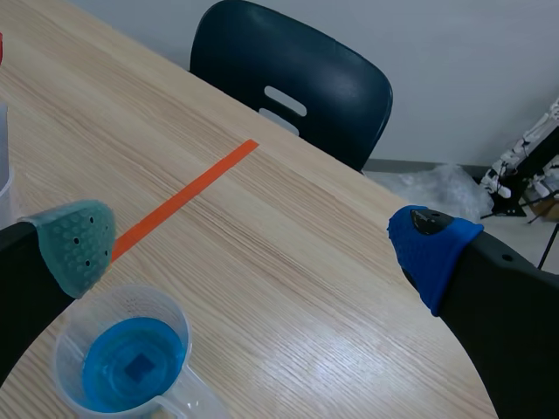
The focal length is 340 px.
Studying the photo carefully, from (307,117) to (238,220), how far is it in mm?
353

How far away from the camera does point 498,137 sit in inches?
58.57

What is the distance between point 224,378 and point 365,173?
138.4 centimetres

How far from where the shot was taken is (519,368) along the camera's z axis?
0.226 feet

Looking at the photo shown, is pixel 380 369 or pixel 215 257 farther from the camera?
pixel 215 257

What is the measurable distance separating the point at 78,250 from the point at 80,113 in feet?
1.635

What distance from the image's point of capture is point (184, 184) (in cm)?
45.7

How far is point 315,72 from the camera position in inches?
25.37

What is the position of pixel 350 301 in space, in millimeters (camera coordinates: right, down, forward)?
(77, 110, 401)

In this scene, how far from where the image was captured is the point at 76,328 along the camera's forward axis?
0.257 m

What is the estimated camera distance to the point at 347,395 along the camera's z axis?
1.101 feet

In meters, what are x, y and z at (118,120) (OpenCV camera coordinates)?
(-0.249, -0.131, 0.506)

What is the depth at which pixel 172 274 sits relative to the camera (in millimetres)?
377

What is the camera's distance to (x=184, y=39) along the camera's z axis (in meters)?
1.044

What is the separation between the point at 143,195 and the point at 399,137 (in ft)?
4.171

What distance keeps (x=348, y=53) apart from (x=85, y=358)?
0.607 metres

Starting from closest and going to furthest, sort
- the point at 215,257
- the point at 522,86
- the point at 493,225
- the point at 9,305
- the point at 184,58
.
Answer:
the point at 9,305 < the point at 215,257 < the point at 184,58 < the point at 522,86 < the point at 493,225

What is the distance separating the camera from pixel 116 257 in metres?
0.375

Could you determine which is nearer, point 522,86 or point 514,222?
point 522,86

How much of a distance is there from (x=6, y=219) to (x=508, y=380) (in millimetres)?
394

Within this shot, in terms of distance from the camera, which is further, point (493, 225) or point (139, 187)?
point (493, 225)

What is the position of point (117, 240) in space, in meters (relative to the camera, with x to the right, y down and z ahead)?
(-0.191, 0.037, 0.387)

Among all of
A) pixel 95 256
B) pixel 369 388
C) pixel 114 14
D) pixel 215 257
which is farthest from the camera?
pixel 114 14
